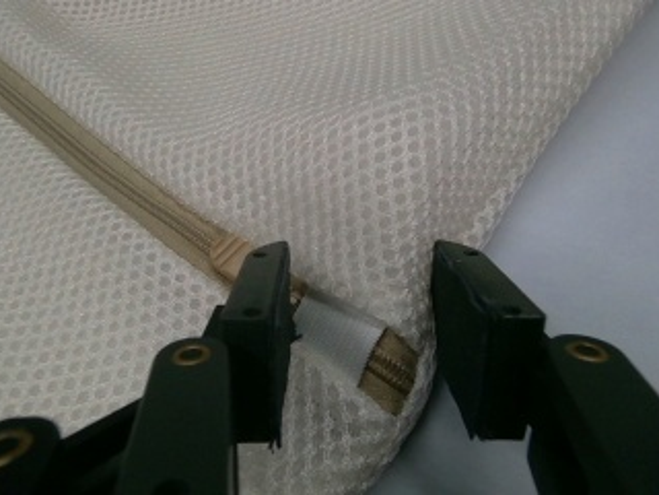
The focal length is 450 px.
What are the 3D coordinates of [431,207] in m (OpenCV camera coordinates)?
(0.024, -0.009, 0.106)

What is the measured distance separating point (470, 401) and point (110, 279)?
11.1 cm

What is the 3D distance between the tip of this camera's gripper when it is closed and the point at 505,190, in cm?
4.7

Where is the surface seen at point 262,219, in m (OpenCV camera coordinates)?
(-0.019, -0.008, 0.126)

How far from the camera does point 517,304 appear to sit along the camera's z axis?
2.83 inches

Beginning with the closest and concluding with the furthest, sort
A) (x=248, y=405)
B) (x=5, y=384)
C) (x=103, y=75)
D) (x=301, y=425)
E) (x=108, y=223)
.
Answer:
(x=248, y=405) → (x=301, y=425) → (x=5, y=384) → (x=108, y=223) → (x=103, y=75)

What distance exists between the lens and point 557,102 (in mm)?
136

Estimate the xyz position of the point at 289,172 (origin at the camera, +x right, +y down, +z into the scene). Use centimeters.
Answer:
(-1.1, -2.0, 12.1)

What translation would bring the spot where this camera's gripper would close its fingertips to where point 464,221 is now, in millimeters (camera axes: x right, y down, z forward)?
(27, -13, 2)

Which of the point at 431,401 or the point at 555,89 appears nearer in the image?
the point at 431,401

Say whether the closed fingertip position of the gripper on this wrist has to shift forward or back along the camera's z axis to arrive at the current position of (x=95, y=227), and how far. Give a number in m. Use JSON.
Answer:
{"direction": "forward", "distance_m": 0.039}

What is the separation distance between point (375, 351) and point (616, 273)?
0.075 metres

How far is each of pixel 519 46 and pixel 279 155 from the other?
0.280ft

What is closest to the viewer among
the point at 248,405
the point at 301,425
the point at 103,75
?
the point at 248,405

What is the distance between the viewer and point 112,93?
0.565ft

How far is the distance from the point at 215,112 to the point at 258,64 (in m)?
0.031

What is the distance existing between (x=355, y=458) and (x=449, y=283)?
0.041 meters

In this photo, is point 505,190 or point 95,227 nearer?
point 505,190

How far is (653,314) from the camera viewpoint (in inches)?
4.59

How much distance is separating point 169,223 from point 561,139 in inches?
5.04

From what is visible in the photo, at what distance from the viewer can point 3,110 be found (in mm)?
188

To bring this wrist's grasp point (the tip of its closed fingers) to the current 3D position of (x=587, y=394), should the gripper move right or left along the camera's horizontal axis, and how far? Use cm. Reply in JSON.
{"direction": "right", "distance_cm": 2.6}

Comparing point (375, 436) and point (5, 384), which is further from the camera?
point (5, 384)

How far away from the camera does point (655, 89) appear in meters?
0.156

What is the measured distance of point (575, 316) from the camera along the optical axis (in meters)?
0.118

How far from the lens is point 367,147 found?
11.0cm

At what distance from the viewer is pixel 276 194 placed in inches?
4.83
